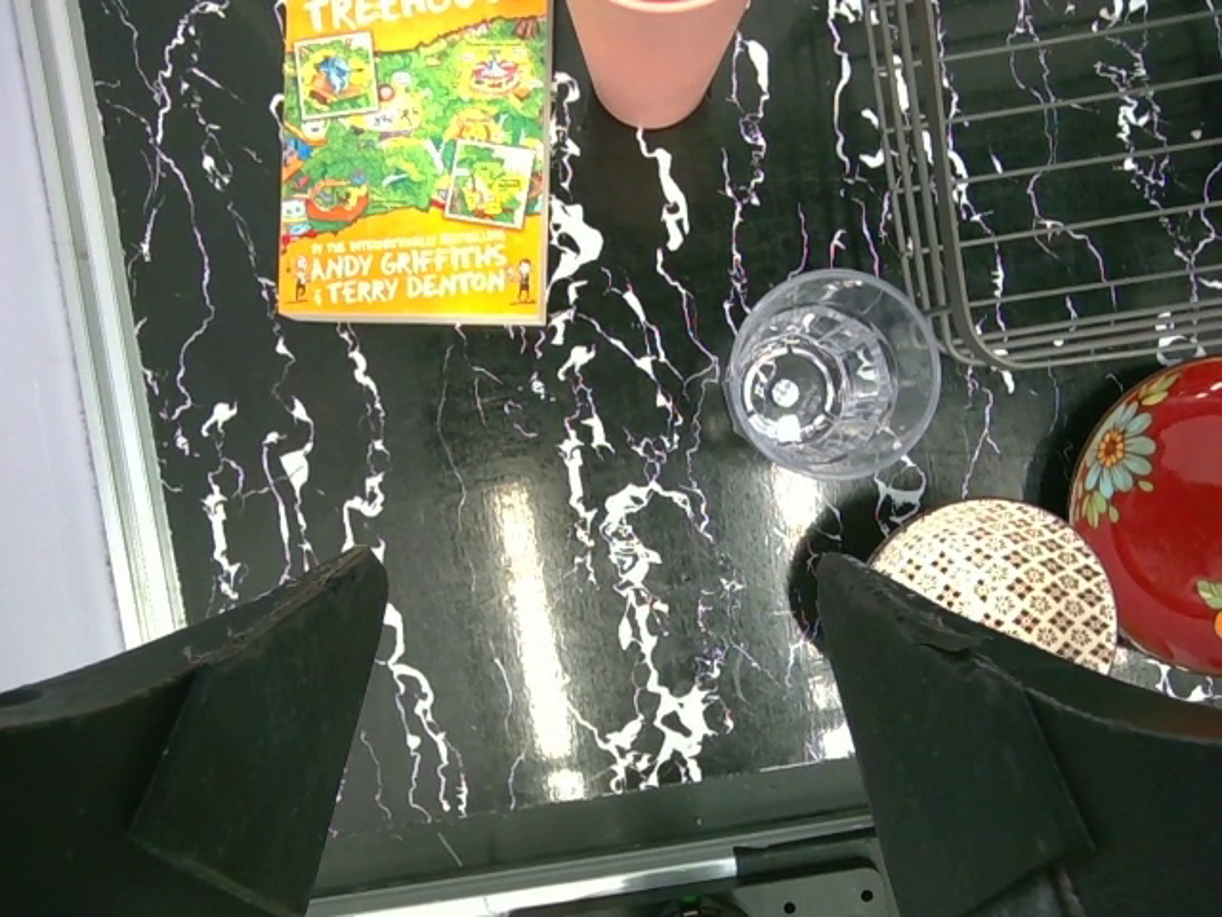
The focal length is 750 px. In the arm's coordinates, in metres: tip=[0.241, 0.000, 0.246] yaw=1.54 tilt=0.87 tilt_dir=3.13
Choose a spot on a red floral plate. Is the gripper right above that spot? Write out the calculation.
Red floral plate: at (1148, 478)
Where the gripper would land: (617, 504)
Offset right in the picture ≈ 0.270 m
Offset up in the picture ≈ 0.018 m
Picture right, in the arm's axes = (cos(yaw), sin(yaw)) = (cos(1.54), sin(1.54)) = (0.031, 1.000)
Picture up, in the arm's axes = (-sin(yaw), cos(yaw)) = (-1.000, 0.031)
Move = offset right × picture right + offset up × picture up = 0.270 × (0.031, 1.000) + 0.018 × (-1.000, 0.031) = (-0.010, 0.271) m
Goal = tip + move = (0.241, 0.000) + (-0.010, 0.271) = (0.231, 0.271) m
Distance to move = √((-0.010)² + 0.271²) = 0.271 m
Lined up (within 0.02 m)? 0.271 ≥ 0.02, so no
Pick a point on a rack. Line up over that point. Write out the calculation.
Rack: at (1054, 134)
Where the gripper would land: (617, 504)
Offset right in the picture ≈ 0.222 m
Offset up in the picture ≈ 0.194 m
Picture right, in the arm's axes = (cos(yaw), sin(yaw)) = (cos(1.54), sin(1.54)) = (0.031, 1.000)
Picture up, in the arm's axes = (-sin(yaw), cos(yaw)) = (-1.000, 0.031)
Move = offset right × picture right + offset up × picture up = 0.222 × (0.031, 1.000) + 0.194 × (-1.000, 0.031) = (-0.187, 0.228) m
Goal = tip + move = (0.241, 0.000) + (-0.187, 0.228) = (0.054, 0.228) m
Distance to move = √((-0.187)² + 0.228²) = 0.295 m
Lined up already (within 0.02 m)? 0.295 ≥ 0.02, so no
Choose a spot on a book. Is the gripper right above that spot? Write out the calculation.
Book: at (413, 161)
Where the gripper would land: (617, 504)
Offset right in the picture ≈ -0.102 m
Offset up in the picture ≈ 0.167 m
Picture right, in the arm's axes = (cos(yaw), sin(yaw)) = (cos(1.54), sin(1.54)) = (0.031, 1.000)
Picture up, in the arm's axes = (-sin(yaw), cos(yaw)) = (-1.000, 0.031)
Move = offset right × picture right + offset up × picture up = -0.102 × (0.031, 1.000) + 0.167 × (-1.000, 0.031) = (-0.170, -0.097) m
Goal = tip + move = (0.241, 0.000) + (-0.170, -0.097) = (0.071, -0.097) m
Distance to move = √((-0.170)² + (-0.097)²) = 0.196 m
Lined up (within 0.02 m)? 0.196 ≥ 0.02, so no
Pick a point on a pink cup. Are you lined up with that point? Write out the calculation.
Pink cup: at (652, 52)
Where the gripper would land: (617, 504)
Offset right in the picture ≈ 0.011 m
Offset up in the picture ≈ 0.182 m
Picture right, in the arm's axes = (cos(yaw), sin(yaw)) = (cos(1.54), sin(1.54)) = (0.031, 1.000)
Picture up, in the arm's axes = (-sin(yaw), cos(yaw)) = (-1.000, 0.031)
Move = offset right × picture right + offset up × picture up = 0.011 × (0.031, 1.000) + 0.182 × (-1.000, 0.031) = (-0.182, 0.017) m
Goal = tip + move = (0.241, 0.000) + (-0.182, 0.017) = (0.059, 0.017) m
Distance to move = √((-0.182)² + 0.017²) = 0.183 m
Lined up (within 0.02 m)? 0.183 ≥ 0.02, so no
